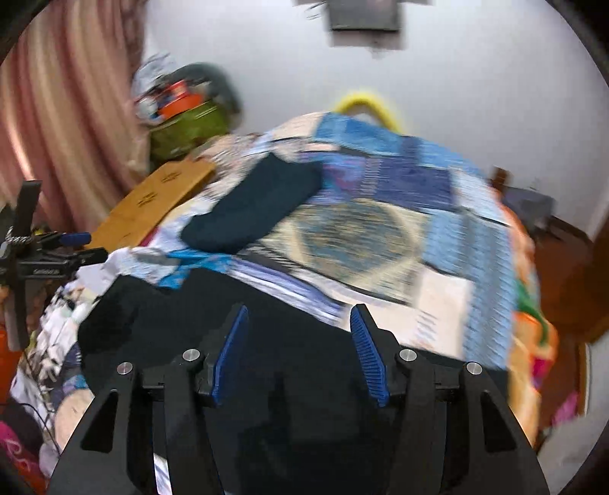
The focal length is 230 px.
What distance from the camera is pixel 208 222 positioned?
490mm

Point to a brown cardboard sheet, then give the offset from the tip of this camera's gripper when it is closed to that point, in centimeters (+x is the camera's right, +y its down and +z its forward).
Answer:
[160, 198], offset (-45.4, -21.4, 53.9)

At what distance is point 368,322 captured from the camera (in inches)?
3.76

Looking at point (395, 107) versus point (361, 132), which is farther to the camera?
point (395, 107)

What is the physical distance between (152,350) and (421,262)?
1.252ft

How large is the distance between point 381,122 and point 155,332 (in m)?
1.448

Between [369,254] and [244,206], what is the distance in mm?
293

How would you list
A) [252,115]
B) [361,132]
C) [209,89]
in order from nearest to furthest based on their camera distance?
[361,132] → [209,89] → [252,115]

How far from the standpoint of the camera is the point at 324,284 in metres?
0.310

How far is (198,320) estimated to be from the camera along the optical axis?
242 mm

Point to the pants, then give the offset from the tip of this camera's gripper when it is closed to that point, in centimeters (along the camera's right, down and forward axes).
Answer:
(183,320), offset (-13.7, 4.4, 11.8)

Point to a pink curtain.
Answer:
(57, 114)

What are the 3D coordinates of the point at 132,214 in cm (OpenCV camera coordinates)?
(-54.8, -12.4, 63.3)

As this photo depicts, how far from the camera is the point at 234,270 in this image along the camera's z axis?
0.330 meters

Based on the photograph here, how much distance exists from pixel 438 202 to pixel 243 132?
62.93 inches

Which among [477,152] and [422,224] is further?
[477,152]

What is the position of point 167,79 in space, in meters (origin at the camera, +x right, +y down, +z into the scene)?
(-1.000, -1.331, 1.229)

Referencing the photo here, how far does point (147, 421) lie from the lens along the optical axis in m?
0.051

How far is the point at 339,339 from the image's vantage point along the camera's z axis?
218 mm

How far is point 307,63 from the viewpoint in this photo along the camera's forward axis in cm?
105.8
